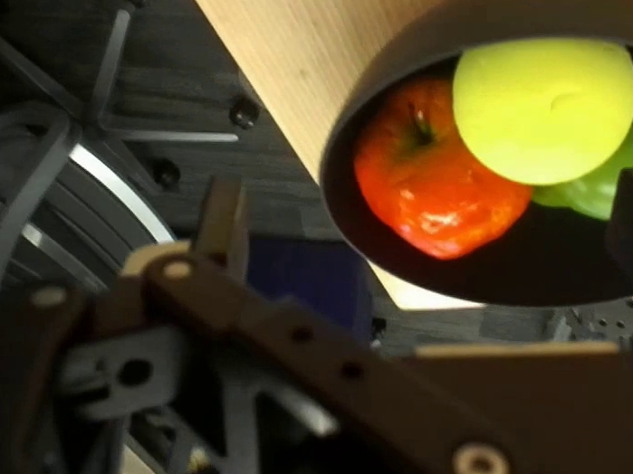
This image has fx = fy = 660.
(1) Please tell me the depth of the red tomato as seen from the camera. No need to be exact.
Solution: 10 inches
